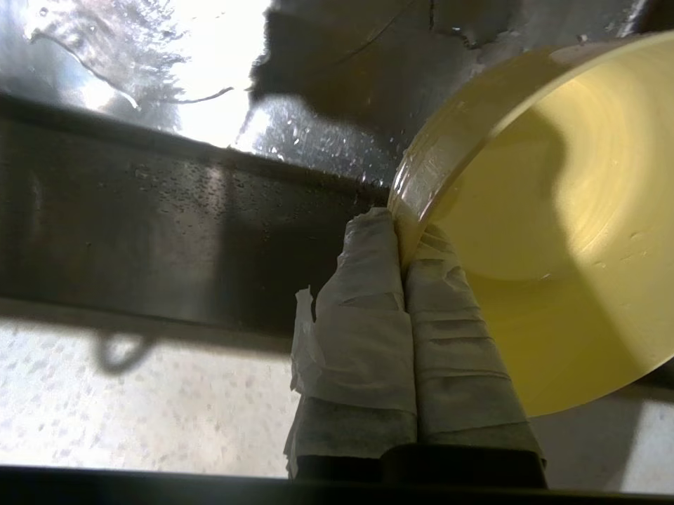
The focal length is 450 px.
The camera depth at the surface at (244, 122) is 14.2 in.
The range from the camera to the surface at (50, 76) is 12.8 in.
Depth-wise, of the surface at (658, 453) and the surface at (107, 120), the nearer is the surface at (658, 453).
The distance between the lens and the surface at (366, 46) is 13.9 in.
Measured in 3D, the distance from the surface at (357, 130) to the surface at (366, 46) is 2.5 in.
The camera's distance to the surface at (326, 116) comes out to 14.5 in.
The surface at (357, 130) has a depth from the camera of 14.8 in.
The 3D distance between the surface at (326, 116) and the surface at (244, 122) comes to 2.6 in.
